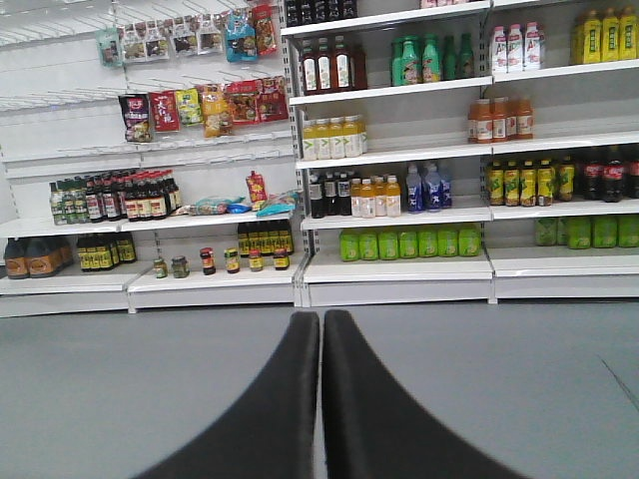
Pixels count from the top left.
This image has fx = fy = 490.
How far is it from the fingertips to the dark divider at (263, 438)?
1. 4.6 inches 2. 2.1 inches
2. 2.1 inches
